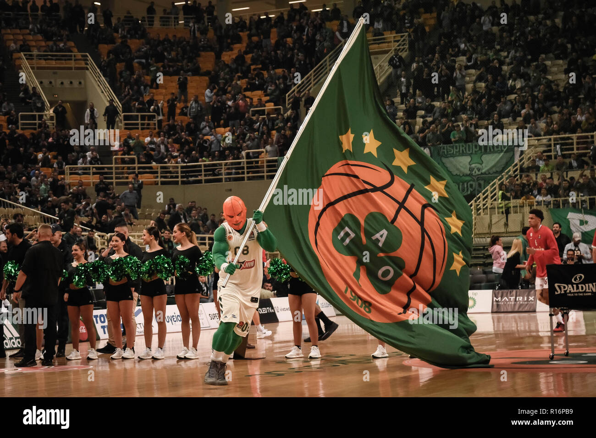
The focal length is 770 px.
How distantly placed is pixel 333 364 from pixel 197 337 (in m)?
2.20

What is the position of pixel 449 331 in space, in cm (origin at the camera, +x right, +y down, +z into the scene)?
(171, 127, 875)

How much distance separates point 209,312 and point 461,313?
9.55 m

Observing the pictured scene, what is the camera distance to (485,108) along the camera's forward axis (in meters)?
25.5

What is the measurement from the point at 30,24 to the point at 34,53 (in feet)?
7.93

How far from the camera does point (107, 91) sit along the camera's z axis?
31.5 meters

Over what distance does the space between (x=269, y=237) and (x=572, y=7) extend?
22056 mm

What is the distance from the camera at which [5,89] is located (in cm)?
3155

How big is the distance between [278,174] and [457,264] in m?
2.54

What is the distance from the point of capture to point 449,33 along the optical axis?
28.4 meters

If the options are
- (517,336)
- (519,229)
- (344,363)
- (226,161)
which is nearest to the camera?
(344,363)

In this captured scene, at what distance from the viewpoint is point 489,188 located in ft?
76.7

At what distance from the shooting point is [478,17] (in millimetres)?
28219

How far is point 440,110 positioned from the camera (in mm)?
25969

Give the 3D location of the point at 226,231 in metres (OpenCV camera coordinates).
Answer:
(-0.81, 0.14, 8.69)

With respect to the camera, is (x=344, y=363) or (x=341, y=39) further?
(x=341, y=39)

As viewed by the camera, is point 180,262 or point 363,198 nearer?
point 363,198

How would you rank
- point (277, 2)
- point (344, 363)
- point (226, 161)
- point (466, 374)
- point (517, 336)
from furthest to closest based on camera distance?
1. point (277, 2)
2. point (226, 161)
3. point (517, 336)
4. point (344, 363)
5. point (466, 374)

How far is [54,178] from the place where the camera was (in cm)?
2553

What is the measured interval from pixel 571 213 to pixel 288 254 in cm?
1453

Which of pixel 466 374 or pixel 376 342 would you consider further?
pixel 376 342

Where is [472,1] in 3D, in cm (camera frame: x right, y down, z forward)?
(659, -820, 2916)

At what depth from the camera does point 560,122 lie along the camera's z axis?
78.1ft
